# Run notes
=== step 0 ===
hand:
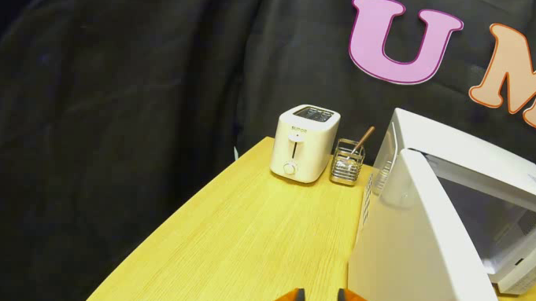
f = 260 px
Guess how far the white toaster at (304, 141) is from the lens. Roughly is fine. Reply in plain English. The estimated depth of the white toaster at (304, 141) from the camera is 539 mm.
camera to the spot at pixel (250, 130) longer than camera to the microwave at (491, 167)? yep
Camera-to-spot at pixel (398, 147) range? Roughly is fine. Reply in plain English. Along the camera's viewing axis, the spot at pixel (398, 147) is 309 mm out.
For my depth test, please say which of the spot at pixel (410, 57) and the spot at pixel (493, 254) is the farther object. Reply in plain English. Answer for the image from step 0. Between the spot at pixel (410, 57) and the spot at pixel (493, 254), the one lying at greater depth is the spot at pixel (410, 57).
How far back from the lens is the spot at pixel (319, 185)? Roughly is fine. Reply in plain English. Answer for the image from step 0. In camera coordinates, the spot at pixel (319, 185) has a depth of 581 mm.
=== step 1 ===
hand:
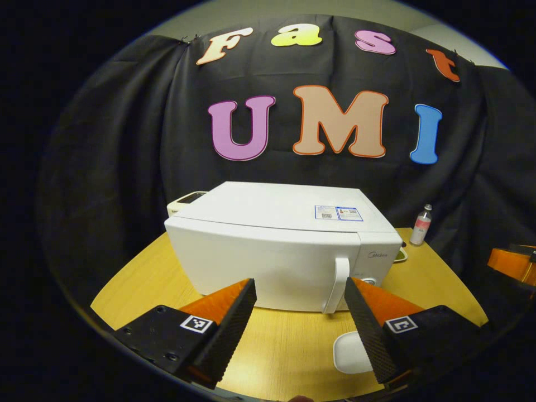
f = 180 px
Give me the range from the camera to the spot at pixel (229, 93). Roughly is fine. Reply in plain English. In this image, the depth of the spot at pixel (229, 93) is roughly 619 mm.
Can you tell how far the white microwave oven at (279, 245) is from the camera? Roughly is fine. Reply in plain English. Relative to the camera, the white microwave oven at (279, 245) sits at a depth of 243 mm.
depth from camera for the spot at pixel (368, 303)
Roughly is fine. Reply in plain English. Seen from the camera, the spot at pixel (368, 303) lies at a depth of 84 mm.
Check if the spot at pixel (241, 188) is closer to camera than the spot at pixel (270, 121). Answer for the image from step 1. yep
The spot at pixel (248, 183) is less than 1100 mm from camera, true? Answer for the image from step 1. yep
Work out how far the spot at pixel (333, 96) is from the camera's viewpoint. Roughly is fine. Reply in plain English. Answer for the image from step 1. The distance from the camera to the spot at pixel (333, 96) is 496 mm.
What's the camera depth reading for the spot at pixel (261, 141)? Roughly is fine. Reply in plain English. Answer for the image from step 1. The camera sees the spot at pixel (261, 141) at a depth of 653 mm.
